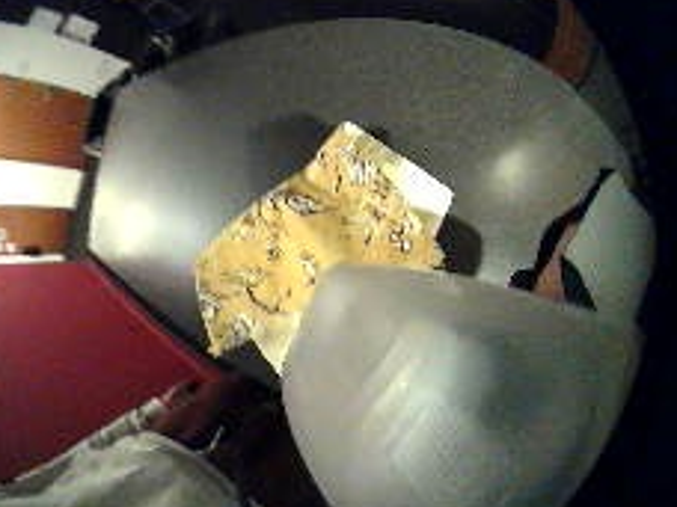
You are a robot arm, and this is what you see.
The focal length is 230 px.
point <105, 72> distance from lens (mm) = 1364
real distance point <191, 155> to point <215, 283> (mm) = 276
front-most of point <75, 297>, point <239, 203> = point <239, 203>
measured depth of point <197, 155> (mm) = 359
point <215, 283> depth from viewpoint (mm) = 285
